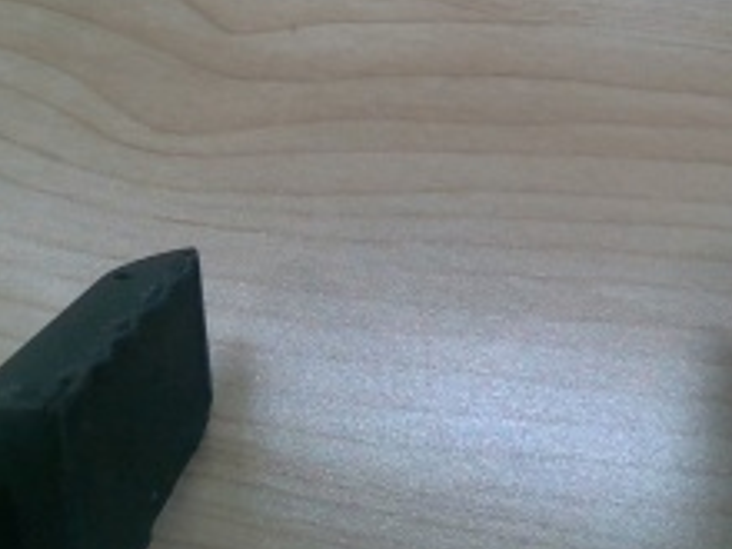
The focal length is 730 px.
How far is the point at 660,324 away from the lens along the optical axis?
107 mm

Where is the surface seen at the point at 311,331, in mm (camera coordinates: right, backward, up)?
(-8, -111, -8)

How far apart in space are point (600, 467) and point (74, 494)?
0.067 m

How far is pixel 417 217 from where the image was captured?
118 mm

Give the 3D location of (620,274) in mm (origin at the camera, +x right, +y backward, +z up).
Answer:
(40, -111, 0)

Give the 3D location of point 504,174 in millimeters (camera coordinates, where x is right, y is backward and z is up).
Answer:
(24, -121, 17)

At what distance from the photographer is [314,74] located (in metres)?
0.133

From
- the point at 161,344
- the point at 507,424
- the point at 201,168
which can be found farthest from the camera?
the point at 201,168

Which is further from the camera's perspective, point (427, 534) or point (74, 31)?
point (74, 31)

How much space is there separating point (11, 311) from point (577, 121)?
9.8 centimetres

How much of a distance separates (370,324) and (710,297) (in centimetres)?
5.3

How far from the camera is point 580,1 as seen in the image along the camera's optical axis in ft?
0.449

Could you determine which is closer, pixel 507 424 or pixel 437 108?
pixel 507 424

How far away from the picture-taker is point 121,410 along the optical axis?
7.3 centimetres

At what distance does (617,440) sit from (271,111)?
0.080 m

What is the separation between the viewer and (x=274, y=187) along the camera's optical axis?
0.403 feet

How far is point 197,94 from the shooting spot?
0.133m

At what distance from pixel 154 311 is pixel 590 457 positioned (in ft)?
0.201

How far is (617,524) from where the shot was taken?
95mm

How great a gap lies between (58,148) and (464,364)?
3.15 inches

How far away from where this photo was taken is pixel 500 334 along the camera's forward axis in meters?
0.109

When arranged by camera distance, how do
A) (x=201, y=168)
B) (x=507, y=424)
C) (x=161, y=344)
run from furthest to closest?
(x=201, y=168), (x=507, y=424), (x=161, y=344)
